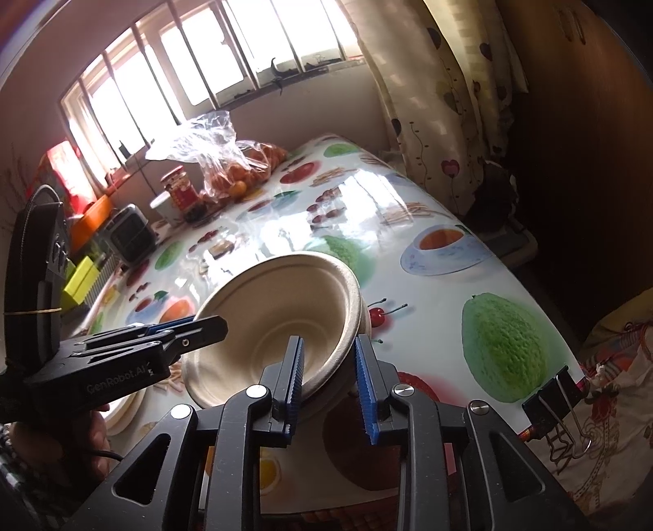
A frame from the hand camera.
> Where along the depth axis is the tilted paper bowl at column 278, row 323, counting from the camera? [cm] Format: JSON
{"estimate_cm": 20.1}
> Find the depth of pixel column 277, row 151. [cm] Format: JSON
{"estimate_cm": 57.3}
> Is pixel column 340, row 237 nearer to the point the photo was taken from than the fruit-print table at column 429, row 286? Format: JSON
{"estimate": false}
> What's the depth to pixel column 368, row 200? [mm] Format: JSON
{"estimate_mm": 325}
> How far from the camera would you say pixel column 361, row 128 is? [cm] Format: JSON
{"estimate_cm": 68.6}
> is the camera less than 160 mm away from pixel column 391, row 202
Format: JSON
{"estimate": false}
